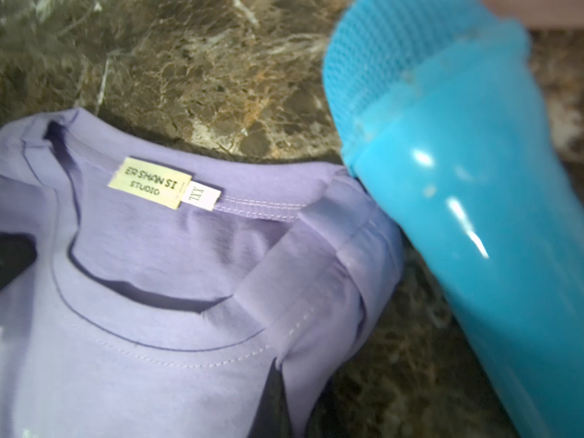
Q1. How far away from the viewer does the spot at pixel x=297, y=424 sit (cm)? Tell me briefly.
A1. About 6.6 centimeters.

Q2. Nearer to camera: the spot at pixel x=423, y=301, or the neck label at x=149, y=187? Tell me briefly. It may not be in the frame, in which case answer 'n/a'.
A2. Going with the spot at pixel x=423, y=301.

